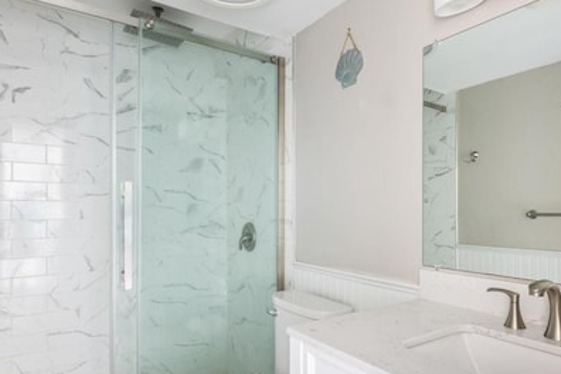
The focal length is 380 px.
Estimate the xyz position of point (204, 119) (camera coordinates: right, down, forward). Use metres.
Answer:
(-0.40, -0.35, 2.14)

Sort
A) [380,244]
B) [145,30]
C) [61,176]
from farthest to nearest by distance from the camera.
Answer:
[61,176] > [145,30] > [380,244]

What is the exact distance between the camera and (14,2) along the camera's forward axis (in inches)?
87.7

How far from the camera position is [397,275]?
1.50 meters

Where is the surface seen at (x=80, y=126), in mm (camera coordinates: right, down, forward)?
(-1134, -330, 2340)

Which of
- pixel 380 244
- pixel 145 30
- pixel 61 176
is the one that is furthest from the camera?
pixel 61 176

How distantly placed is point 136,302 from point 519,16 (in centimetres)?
189

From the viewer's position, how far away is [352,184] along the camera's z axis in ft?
5.75

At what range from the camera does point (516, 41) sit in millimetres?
1187

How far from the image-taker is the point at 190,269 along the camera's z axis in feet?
6.82

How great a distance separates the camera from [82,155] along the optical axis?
234 centimetres

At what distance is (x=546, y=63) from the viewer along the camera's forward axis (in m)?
1.11

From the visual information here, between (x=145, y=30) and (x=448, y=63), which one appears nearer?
(x=448, y=63)

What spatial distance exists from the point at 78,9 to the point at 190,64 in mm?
504

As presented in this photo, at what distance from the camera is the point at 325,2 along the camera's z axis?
1.87 meters

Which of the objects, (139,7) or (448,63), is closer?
(448,63)

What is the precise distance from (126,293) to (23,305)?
748 mm

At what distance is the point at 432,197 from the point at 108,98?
76.9 inches

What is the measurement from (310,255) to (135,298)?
0.88m

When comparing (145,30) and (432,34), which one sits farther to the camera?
(145,30)

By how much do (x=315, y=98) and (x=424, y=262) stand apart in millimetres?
1044

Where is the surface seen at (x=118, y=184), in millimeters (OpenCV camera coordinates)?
(-747, 0, 1867)

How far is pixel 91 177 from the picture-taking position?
2.34 meters
